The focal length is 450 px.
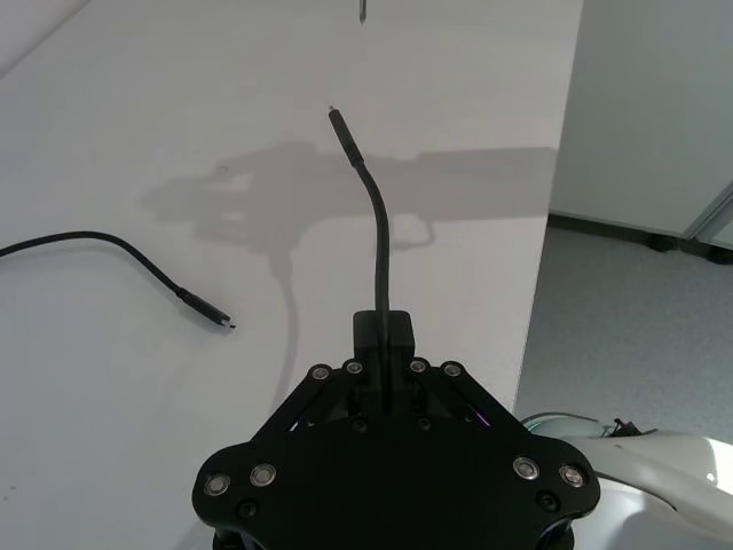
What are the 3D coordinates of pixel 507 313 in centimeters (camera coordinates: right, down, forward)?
(8.6, 2.2, 27.1)

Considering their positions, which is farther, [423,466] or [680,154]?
[680,154]

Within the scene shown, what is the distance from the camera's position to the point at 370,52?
0.44 m

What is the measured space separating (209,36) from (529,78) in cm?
32.6

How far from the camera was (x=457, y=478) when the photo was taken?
101 mm

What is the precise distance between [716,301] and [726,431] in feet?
1.27

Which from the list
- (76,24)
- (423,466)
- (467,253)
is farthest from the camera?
(76,24)

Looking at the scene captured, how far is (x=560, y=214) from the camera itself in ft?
4.59

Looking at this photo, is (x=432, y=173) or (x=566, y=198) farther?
(x=566, y=198)

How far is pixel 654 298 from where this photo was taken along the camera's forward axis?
1.28 m

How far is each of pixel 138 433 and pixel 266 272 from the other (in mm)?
114

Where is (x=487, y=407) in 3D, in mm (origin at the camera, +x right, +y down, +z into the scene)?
(38, 40, 138)

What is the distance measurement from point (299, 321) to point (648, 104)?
3.311 ft

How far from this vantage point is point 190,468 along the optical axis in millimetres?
214

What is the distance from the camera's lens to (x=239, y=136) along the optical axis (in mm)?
360

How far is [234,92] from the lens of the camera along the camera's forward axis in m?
0.40

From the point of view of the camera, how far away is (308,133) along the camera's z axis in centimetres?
36.6

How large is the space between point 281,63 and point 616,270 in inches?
48.59

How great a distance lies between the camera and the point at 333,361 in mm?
251

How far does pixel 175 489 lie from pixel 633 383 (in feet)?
3.99

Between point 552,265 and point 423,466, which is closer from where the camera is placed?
point 423,466

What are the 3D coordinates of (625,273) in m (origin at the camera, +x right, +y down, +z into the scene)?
(0.772, -0.010, 1.325)

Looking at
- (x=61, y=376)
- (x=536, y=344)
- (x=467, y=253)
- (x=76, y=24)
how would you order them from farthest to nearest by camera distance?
(x=536, y=344) → (x=76, y=24) → (x=467, y=253) → (x=61, y=376)
